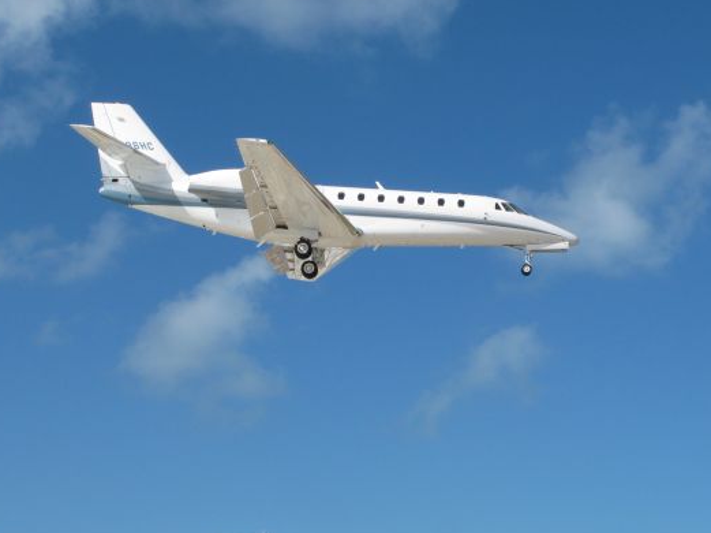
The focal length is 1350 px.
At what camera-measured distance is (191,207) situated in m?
66.4

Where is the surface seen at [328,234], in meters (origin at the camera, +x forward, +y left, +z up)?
(65.54, 1.33, 1.56)

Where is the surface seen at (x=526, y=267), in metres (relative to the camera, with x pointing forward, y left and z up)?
(67.85, -8.56, -0.03)

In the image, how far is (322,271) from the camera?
224ft

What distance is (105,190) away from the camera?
6721 centimetres

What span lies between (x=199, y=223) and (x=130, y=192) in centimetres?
389

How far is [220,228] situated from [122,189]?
542 cm

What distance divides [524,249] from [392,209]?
7.33 metres

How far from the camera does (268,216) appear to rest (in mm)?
64485

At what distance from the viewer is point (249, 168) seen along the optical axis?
62.5 meters

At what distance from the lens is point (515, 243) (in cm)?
6802

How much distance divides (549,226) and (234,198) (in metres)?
16.0

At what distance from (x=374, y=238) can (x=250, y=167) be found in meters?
7.68

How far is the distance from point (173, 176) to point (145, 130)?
5.27 m

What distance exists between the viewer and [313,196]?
63206 millimetres

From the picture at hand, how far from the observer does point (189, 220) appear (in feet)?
219

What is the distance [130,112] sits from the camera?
72.1 meters

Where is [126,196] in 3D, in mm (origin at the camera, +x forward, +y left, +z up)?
(67163, 11455, 3511)
